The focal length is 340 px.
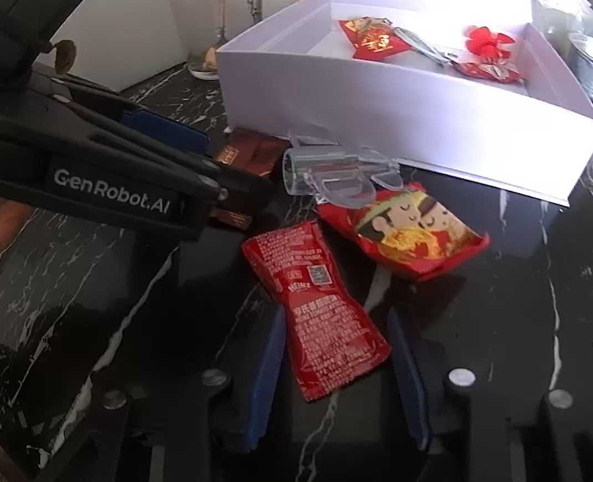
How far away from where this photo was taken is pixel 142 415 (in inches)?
2.77

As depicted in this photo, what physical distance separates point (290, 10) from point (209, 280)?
0.23 metres

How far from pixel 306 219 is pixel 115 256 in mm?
102

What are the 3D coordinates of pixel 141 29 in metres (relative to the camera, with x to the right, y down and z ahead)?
(-0.161, -0.205, 0.266)

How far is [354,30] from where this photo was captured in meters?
0.28

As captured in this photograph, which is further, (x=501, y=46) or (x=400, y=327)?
(x=501, y=46)

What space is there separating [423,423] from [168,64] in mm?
365

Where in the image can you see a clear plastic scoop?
[337,177]

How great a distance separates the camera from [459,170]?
174 mm

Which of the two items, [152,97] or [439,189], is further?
[152,97]

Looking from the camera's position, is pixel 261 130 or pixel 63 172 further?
pixel 261 130

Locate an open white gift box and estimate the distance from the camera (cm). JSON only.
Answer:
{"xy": [392, 116], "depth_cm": 16.4}

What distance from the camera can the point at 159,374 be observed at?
4.83 inches

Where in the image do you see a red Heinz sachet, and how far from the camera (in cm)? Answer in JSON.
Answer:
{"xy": [320, 310], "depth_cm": 12.7}

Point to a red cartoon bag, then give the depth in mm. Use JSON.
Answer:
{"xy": [409, 235], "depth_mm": 123}

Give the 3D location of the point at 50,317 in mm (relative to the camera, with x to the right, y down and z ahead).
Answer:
(-129, 41, 140)

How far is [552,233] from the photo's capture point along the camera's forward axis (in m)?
0.15

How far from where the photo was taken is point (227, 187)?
0.430 ft

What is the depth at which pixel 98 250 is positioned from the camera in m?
0.17

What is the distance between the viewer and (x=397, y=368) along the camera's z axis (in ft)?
0.33

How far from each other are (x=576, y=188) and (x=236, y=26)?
0.928 feet
